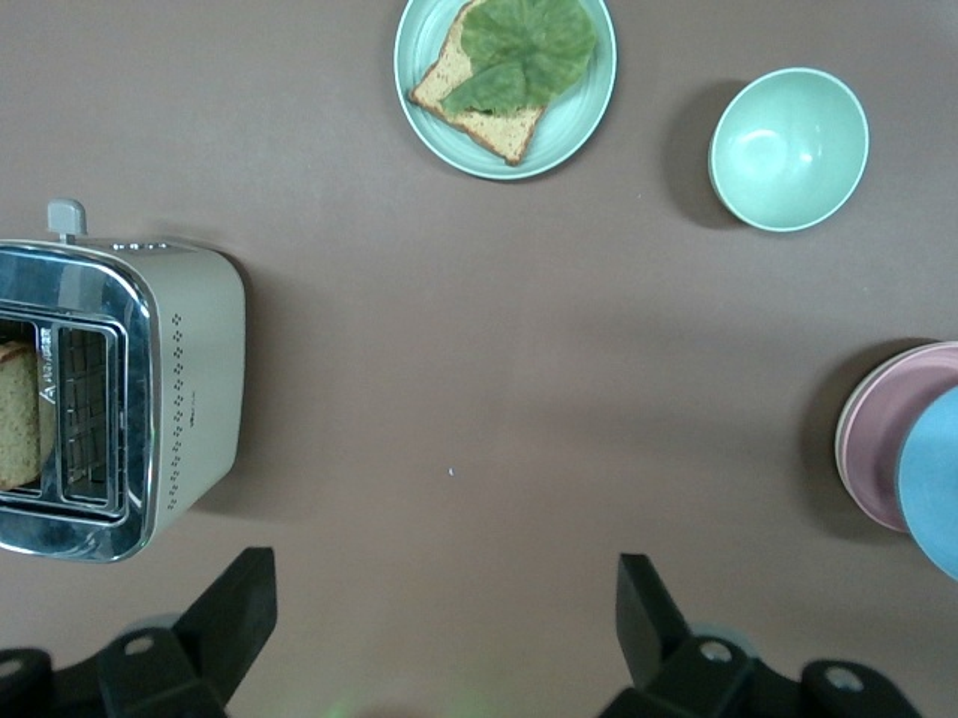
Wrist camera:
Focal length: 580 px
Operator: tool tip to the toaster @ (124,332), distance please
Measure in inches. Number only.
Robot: 14.5
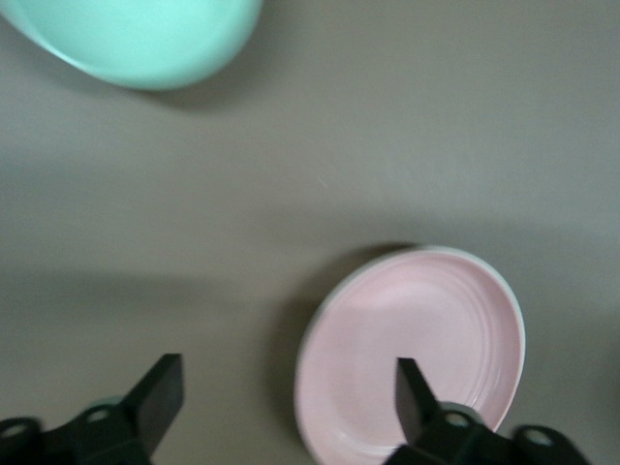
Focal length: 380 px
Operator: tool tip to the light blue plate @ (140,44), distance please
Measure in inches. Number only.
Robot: 8.6
